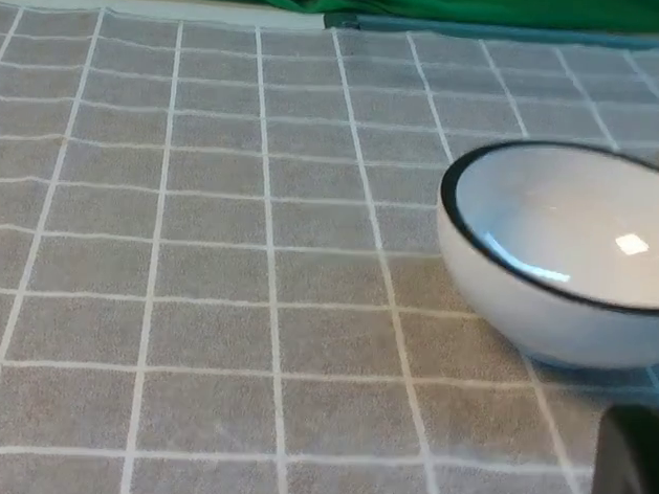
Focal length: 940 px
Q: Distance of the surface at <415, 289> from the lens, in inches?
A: roughly 15.3in
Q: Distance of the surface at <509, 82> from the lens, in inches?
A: roughly 22.2in
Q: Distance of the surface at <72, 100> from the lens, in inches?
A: roughly 18.8in
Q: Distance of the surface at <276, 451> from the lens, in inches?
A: roughly 12.1in
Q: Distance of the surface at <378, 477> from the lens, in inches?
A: roughly 12.0in
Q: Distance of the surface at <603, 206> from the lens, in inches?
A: roughly 15.3in
